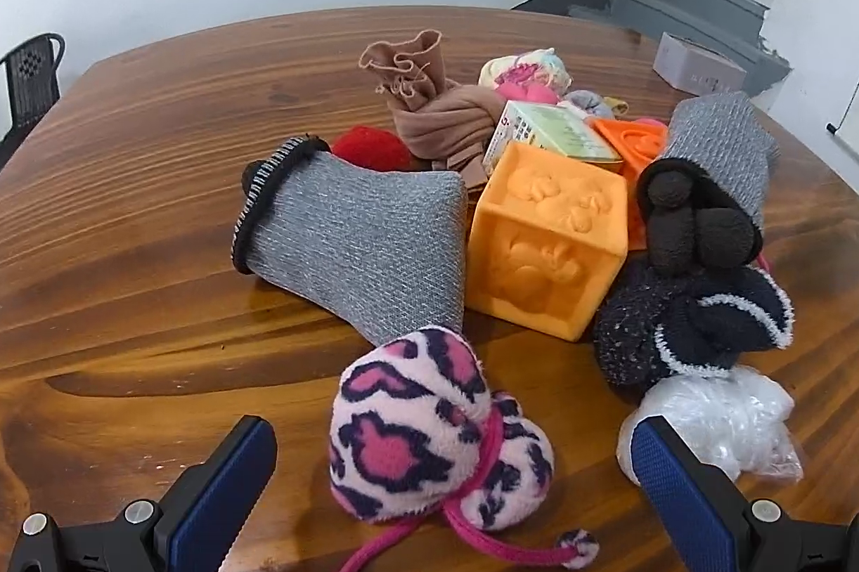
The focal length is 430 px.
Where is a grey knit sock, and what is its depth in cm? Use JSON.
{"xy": [363, 244], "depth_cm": 14.7}
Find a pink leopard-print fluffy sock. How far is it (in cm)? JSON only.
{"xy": [426, 433], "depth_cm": 10.0}
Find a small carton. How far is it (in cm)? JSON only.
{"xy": [552, 131], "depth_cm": 18.6}
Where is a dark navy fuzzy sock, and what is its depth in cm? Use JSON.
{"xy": [693, 328], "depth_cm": 13.1}
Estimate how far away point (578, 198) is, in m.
0.156
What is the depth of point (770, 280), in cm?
13.0
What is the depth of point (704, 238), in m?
0.129
